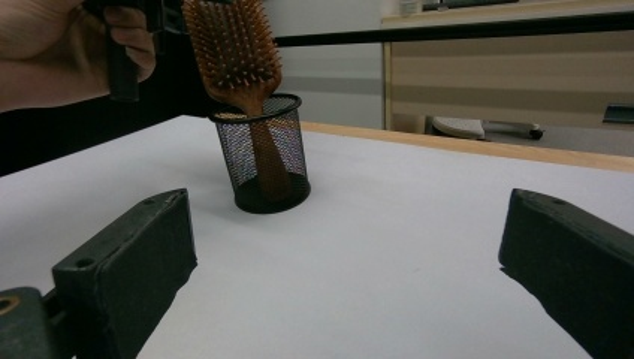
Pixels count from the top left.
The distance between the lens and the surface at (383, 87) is 149.7 centimetres.
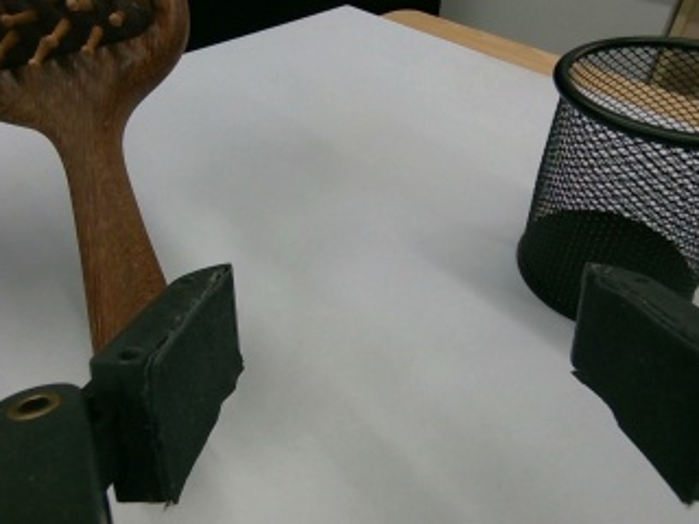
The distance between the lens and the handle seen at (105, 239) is 14.5 centimetres.
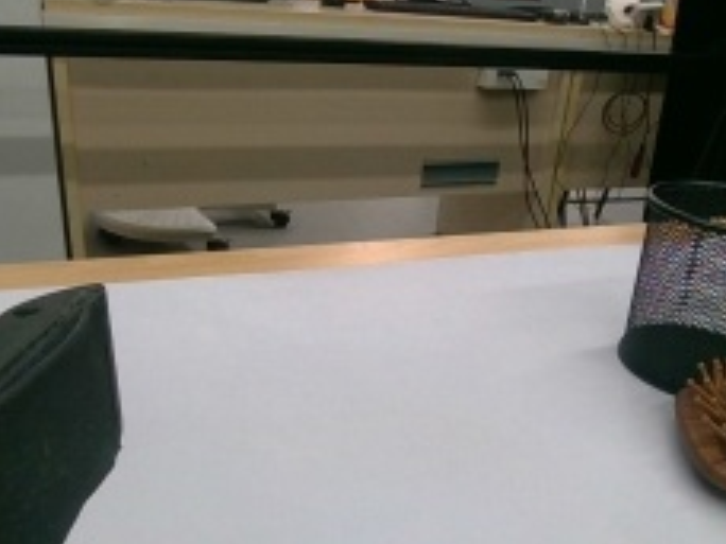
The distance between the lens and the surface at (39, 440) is 7.2 centimetres.
